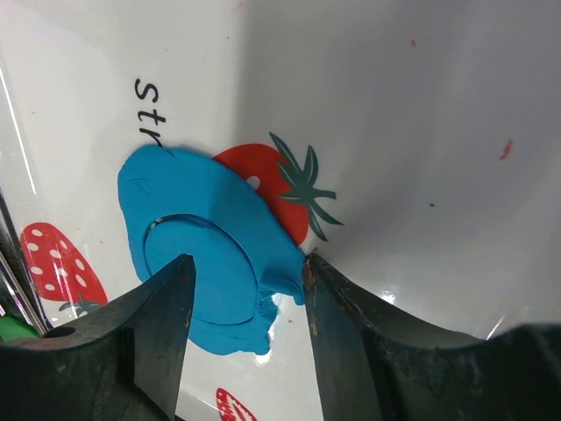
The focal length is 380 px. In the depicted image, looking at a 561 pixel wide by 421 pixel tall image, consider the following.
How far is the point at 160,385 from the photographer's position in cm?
9.3

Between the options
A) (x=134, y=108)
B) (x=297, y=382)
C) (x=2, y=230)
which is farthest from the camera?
(x=2, y=230)

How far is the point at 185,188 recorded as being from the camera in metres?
0.157

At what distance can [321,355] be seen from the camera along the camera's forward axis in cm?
11.3

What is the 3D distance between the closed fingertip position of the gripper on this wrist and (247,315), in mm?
47

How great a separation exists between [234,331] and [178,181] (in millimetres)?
87

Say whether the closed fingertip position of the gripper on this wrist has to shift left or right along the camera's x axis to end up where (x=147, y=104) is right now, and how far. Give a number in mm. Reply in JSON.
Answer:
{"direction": "left", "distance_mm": 40}

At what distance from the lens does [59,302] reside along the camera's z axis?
0.879 feet

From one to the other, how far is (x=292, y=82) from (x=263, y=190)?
43 mm

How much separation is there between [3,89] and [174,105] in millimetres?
107

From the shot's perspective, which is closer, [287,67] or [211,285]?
[287,67]

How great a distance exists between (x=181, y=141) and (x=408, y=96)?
8.5 centimetres

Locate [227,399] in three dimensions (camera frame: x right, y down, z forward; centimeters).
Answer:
(-3.4, 12.0, 23.7)

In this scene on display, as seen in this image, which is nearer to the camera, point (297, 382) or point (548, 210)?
point (548, 210)

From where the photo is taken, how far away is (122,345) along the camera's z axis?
0.066 m

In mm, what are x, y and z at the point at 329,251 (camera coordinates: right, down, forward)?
(18, 16, 147)

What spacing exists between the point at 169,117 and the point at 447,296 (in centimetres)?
12.1

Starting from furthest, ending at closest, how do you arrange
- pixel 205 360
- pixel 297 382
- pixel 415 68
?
pixel 205 360, pixel 297 382, pixel 415 68

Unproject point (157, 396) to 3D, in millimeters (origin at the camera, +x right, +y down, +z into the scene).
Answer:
(-30, 45, 89)

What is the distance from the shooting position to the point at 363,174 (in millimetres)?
125

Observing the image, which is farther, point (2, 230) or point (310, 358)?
point (2, 230)

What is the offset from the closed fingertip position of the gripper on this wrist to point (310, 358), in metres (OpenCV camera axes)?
(0.027, 0.051, 0.034)

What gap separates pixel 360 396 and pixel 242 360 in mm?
147

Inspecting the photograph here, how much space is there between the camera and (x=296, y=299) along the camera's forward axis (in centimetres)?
16.4

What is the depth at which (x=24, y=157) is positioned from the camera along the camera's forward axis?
0.197m

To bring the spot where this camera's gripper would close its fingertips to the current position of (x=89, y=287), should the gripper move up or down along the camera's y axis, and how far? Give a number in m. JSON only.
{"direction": "down", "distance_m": 0.030}

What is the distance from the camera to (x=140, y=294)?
0.319 feet
